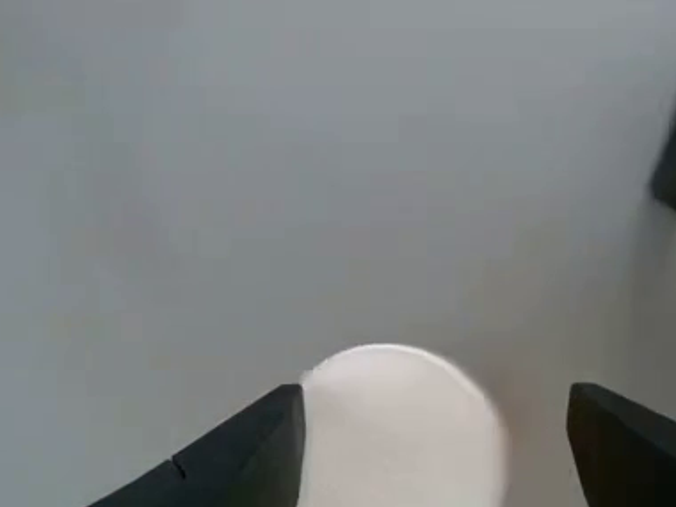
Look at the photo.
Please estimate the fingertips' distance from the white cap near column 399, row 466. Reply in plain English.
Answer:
About 1.4 centimeters from the white cap near column 399, row 466.
